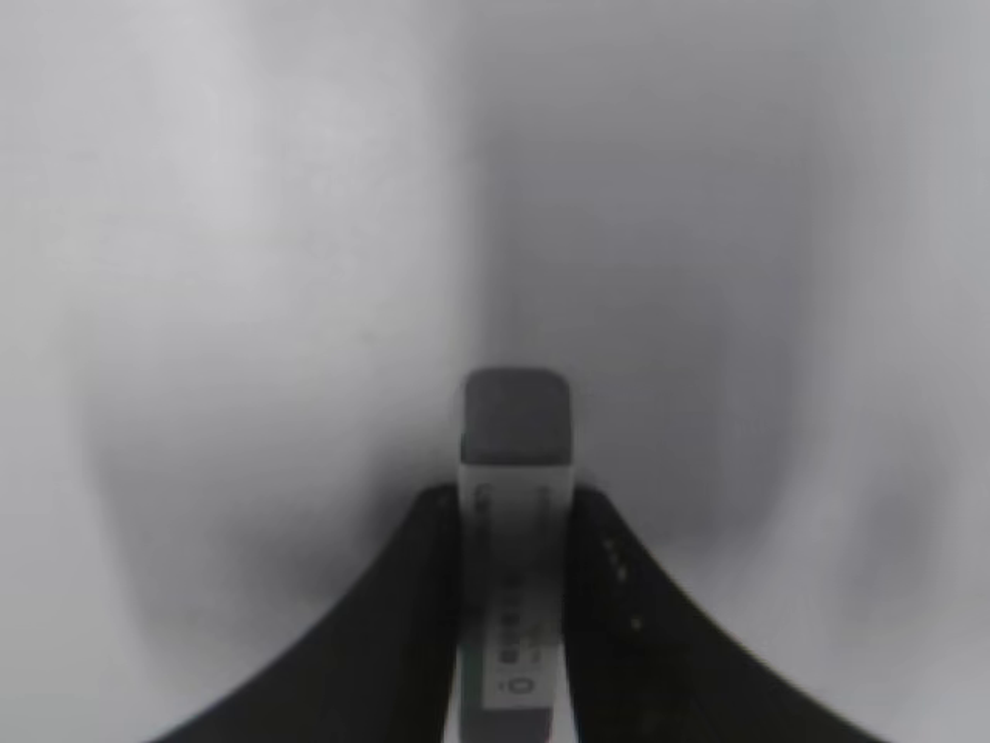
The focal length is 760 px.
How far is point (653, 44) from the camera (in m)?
0.093
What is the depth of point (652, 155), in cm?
9.8
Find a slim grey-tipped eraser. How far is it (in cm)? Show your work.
Pixel: (517, 409)
Edge pixels: (464, 417), (570, 417)
Apparent size = 570 - 464 = 106 px
Actual size ~ 1.5 cm
Distance from the camera = focal length * actual size / apparent size = 760 * 1.5 / 106 = 10.8 cm
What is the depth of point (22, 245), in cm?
9.9
